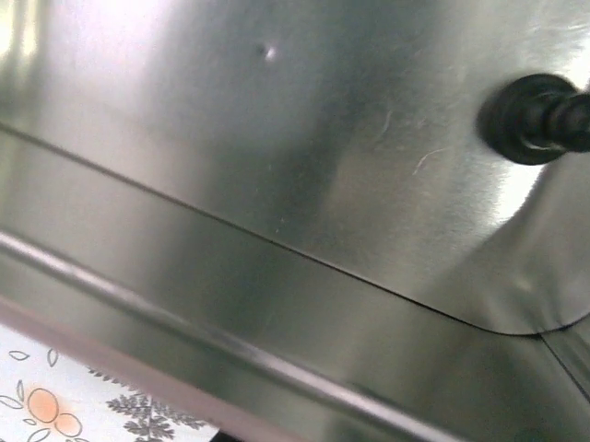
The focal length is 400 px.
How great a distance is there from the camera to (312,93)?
92 millimetres

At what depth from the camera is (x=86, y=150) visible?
0.11 metres

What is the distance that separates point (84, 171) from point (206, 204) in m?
0.04

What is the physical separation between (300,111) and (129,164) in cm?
4.8

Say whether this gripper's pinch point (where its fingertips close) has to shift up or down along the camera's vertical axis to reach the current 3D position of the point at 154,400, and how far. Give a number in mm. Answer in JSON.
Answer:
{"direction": "down", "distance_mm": 18}

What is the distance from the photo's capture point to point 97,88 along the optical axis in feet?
0.33

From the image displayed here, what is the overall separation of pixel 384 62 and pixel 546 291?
0.07m

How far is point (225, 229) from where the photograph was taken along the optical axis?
0.10 meters

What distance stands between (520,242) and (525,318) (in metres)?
0.02

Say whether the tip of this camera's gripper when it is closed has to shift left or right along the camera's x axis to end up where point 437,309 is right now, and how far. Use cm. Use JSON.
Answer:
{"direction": "right", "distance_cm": 3.6}

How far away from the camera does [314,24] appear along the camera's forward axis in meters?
0.09

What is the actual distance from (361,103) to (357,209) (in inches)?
0.98

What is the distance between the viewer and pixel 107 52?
9.7cm

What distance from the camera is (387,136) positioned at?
9.2 cm

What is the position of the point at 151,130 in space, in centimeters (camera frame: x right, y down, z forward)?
(-3.7, -2.3, 10.2)

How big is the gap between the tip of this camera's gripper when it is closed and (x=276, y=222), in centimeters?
3.5

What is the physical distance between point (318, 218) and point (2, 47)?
0.306 ft

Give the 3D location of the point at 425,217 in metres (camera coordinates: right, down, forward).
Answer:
(0.031, -0.001, 0.096)

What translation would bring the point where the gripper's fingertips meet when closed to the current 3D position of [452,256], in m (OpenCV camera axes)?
(0.039, -0.025, 0.003)

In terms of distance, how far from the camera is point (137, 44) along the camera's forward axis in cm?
9.5

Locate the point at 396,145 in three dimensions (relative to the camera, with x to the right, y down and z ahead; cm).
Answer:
(2.3, -1.7, 9.2)

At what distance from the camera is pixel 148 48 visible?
9.5 centimetres
